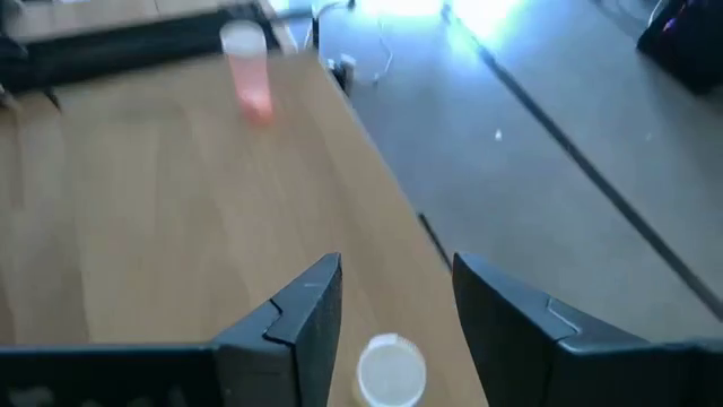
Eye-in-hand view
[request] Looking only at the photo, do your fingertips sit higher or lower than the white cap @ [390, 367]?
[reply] The fingertips are higher in the photo.
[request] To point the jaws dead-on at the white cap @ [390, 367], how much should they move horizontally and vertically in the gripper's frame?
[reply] Go 0.2 centimeters left and 5.2 centimeters down.
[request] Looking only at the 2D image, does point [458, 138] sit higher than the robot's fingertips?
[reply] Yes.
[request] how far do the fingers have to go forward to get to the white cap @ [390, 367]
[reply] 1.2 centimeters from the fingertips.
